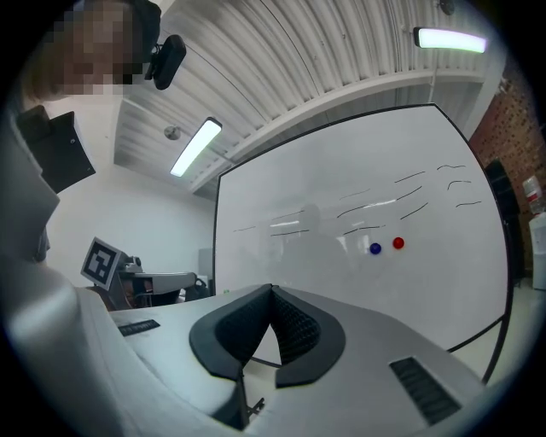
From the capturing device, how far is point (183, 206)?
8.817 feet

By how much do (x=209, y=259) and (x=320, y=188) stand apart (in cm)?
269.3

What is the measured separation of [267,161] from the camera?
0.605m

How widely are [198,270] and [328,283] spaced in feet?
10.240

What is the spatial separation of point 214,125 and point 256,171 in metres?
1.144

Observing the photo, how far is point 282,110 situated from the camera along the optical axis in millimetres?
1510

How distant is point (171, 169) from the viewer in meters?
1.698

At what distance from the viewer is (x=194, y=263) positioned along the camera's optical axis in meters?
2.598

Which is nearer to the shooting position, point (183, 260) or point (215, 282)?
point (215, 282)

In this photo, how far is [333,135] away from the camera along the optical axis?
46.6 cm

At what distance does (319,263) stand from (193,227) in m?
3.148

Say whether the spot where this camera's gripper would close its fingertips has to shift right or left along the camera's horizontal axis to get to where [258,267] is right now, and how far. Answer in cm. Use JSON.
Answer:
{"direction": "left", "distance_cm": 4.9}

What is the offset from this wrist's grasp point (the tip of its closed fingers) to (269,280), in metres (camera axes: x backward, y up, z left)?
(-0.340, -0.178, 0.008)

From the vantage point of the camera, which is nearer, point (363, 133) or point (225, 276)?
point (363, 133)

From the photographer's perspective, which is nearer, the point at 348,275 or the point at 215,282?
the point at 348,275

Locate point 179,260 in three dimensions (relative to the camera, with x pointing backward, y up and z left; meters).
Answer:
(-2.350, -0.929, 2.019)

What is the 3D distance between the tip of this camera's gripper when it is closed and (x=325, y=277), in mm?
333

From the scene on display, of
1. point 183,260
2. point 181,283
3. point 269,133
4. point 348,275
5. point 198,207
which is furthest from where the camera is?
point 198,207

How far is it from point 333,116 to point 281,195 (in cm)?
204.1

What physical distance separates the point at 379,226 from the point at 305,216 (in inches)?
9.38

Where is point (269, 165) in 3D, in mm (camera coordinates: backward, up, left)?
(-592, 252, 20)

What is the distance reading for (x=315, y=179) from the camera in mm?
460

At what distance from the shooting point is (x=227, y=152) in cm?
212.3

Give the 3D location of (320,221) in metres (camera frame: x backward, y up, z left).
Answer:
(-0.415, -0.013, -0.157)

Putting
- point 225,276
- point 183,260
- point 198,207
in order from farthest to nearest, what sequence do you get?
1. point 198,207
2. point 183,260
3. point 225,276

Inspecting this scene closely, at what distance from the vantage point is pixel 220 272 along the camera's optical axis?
573mm

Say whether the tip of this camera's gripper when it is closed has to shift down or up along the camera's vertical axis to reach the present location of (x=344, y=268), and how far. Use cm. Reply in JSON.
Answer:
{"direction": "down", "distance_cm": 9.9}
